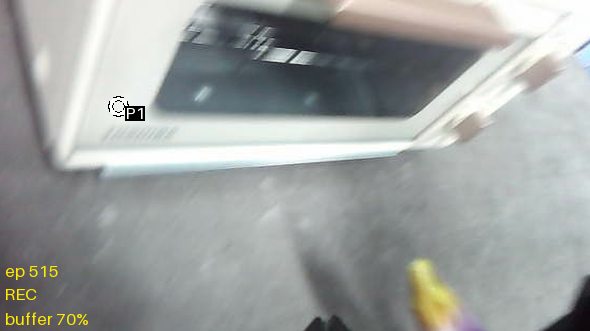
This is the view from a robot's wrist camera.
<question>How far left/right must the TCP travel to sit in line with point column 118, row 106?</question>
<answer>About 0.111 m left.</answer>
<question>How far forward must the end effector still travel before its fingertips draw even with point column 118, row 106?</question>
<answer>Approximately 0.155 m.</answer>
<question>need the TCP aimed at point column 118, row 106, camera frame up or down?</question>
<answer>It's up.</answer>
